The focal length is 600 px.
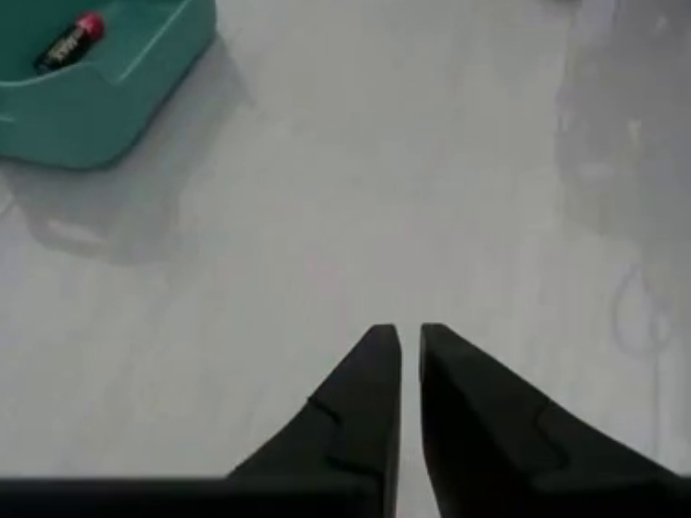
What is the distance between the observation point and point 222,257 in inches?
9.73

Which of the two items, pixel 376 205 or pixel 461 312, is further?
pixel 376 205

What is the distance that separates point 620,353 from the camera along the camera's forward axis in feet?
0.672

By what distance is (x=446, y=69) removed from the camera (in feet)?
0.996

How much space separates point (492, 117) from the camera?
0.279 meters

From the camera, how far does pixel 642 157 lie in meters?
0.256

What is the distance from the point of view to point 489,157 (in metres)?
0.264

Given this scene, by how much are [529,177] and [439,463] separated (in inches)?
7.42

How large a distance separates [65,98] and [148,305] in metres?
0.093

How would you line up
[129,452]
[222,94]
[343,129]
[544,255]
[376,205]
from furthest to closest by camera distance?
[222,94]
[343,129]
[376,205]
[544,255]
[129,452]

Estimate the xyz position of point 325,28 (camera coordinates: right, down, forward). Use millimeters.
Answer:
(-12, -131, 336)

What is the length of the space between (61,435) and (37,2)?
24.2 cm

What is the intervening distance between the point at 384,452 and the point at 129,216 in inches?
9.06

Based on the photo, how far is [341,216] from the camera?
254 millimetres

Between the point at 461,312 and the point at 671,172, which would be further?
the point at 671,172

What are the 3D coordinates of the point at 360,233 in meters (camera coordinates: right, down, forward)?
(0.006, -0.011, 0.247)

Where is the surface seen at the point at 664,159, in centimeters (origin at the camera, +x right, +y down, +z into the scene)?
(13.7, -4.3, 25.4)

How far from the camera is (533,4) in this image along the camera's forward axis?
1.078 ft

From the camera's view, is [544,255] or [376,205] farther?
[376,205]

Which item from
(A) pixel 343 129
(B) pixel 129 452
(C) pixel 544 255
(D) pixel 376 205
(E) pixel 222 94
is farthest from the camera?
(E) pixel 222 94

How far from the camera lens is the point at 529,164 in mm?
259

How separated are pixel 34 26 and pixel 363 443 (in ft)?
1.128

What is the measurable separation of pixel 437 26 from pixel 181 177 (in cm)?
16.4
